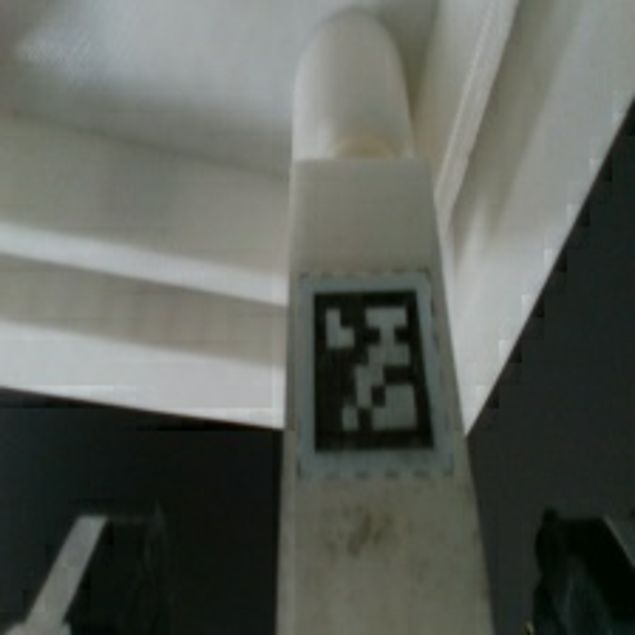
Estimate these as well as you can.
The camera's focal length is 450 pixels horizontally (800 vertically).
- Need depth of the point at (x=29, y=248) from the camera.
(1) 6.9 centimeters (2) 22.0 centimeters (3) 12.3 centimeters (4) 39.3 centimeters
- 3
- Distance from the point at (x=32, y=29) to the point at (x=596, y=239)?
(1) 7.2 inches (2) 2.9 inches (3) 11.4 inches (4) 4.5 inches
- 1
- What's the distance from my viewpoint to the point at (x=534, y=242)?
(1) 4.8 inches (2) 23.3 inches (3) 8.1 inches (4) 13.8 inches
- 1
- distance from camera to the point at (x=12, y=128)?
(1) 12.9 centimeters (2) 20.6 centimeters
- 1
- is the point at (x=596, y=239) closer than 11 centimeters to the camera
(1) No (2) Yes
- 1
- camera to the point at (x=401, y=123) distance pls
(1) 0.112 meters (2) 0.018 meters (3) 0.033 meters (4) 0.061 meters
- 1
